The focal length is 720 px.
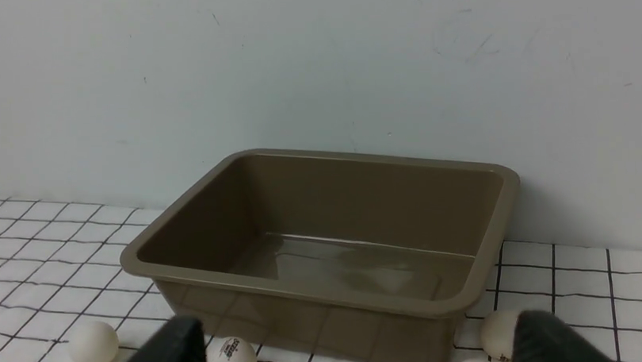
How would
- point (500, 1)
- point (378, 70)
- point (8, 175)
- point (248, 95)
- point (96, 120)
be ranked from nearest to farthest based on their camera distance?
point (500, 1), point (378, 70), point (248, 95), point (96, 120), point (8, 175)

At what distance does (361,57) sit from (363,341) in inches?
10.95

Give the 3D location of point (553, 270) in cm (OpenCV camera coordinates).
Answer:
(21.6, 8.3, 66.6)

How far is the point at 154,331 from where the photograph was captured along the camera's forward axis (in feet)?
2.109

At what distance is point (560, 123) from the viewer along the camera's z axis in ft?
2.146

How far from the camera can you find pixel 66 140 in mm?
886

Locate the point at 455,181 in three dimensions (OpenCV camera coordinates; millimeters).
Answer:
(129, 0, 686)

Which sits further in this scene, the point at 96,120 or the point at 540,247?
the point at 96,120

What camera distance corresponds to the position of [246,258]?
73.0 cm

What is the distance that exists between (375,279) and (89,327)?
257 millimetres

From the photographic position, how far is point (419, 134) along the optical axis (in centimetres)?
71.1

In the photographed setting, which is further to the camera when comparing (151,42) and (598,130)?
(151,42)

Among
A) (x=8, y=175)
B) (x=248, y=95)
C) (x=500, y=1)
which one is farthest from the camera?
(x=8, y=175)

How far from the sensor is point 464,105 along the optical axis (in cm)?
67.8

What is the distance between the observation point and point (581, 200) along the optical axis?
0.685m

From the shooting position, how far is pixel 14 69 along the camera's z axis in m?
0.857

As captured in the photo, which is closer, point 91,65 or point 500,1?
point 500,1

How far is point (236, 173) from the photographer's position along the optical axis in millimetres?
752

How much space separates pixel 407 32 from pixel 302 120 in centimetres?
15.2

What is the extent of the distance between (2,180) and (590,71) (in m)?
0.743

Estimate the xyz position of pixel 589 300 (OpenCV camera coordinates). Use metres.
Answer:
(0.234, 0.104, 0.624)

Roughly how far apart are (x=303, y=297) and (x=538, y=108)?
0.933ft

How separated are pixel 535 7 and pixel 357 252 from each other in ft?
0.934
